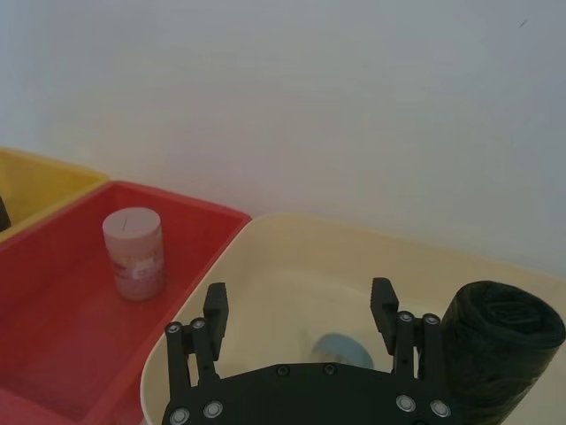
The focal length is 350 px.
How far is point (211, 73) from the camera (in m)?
0.387
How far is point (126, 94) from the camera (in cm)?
42.6
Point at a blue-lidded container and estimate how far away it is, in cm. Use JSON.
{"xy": [340, 348], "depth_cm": 31.8}
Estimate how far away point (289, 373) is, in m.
0.110
